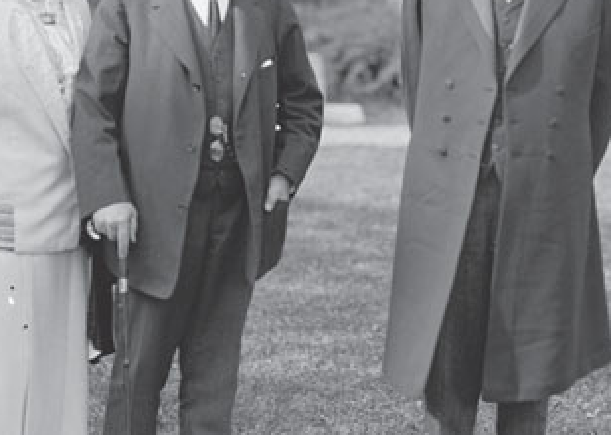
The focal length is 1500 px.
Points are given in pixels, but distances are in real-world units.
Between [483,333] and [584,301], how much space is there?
1.10 ft

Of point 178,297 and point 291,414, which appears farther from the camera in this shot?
point 291,414

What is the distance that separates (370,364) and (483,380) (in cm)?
249

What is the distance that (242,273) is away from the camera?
451 cm

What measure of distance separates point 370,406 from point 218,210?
2.01m

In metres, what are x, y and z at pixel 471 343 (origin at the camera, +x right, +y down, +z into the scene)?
(0.49, 0.37, 4.41)

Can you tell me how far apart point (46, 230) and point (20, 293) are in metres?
0.19

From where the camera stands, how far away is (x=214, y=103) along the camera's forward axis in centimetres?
436

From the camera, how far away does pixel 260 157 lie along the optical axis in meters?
4.40

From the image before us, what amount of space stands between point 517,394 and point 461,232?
493 mm

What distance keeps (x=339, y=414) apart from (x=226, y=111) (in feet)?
6.74

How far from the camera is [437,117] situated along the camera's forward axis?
433cm

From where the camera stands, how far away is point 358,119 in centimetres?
1785

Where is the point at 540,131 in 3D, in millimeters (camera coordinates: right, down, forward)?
(672, -245, 4250)

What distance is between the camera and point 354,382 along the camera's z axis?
257 inches

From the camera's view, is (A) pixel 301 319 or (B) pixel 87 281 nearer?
(B) pixel 87 281

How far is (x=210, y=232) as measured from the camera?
4424 millimetres

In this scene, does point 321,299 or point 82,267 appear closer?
point 82,267

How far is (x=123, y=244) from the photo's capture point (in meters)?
4.28

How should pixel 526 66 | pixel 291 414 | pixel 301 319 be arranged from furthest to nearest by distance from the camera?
pixel 301 319 → pixel 291 414 → pixel 526 66

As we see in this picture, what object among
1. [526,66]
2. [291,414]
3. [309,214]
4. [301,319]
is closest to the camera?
[526,66]

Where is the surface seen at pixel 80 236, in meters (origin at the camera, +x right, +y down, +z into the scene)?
(-0.66, 0.05, 4.42)

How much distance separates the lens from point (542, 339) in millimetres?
4316
